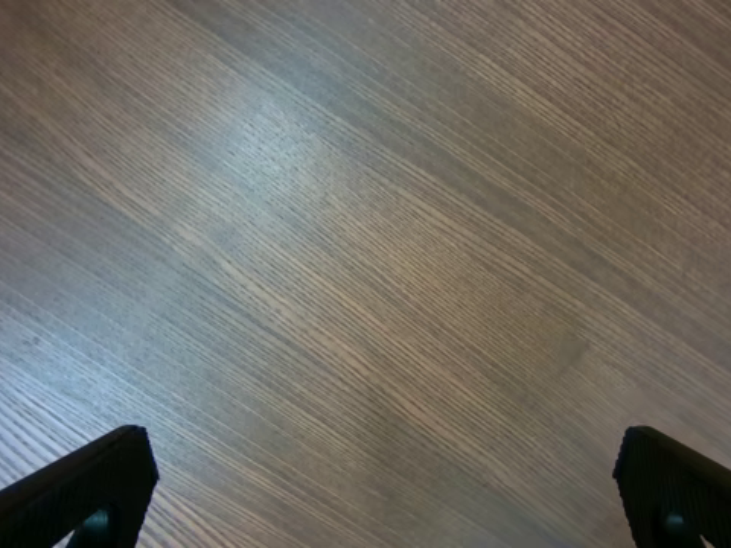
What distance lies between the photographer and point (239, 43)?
277mm

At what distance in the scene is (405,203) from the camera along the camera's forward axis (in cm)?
28.0

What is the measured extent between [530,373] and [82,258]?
0.266 meters

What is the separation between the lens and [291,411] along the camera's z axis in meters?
0.291

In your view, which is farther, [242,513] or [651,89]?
[242,513]

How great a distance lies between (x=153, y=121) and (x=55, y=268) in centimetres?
10.1

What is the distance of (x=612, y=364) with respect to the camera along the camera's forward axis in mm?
283

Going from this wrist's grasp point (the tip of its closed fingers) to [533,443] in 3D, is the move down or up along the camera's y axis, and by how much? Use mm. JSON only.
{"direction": "down", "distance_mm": 67}

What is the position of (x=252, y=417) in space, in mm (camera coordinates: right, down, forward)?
(-66, 84, 292)

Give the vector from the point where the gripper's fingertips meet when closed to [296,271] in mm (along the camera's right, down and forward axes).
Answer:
(-43, -35, 190)

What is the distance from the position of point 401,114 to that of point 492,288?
0.365 feet

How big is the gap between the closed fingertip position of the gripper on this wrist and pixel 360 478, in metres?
0.216

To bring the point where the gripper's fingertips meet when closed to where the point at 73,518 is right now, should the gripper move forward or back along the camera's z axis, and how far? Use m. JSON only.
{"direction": "back", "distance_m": 0.021}

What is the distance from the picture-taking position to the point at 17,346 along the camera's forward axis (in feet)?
0.962

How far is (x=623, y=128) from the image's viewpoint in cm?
27.3

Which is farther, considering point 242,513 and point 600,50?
point 242,513

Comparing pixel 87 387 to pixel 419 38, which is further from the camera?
pixel 87 387

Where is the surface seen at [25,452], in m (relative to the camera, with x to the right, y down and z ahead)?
(-0.199, 0.105, 0.298)

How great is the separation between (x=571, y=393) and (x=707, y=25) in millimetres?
224

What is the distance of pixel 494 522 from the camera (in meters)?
0.292

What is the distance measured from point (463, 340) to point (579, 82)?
6.30 inches

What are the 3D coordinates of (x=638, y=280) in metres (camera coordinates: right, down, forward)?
(0.159, 0.004, 0.279)

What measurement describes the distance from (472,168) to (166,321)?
196 millimetres

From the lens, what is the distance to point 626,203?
27.6 cm

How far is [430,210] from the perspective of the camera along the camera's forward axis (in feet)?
0.918
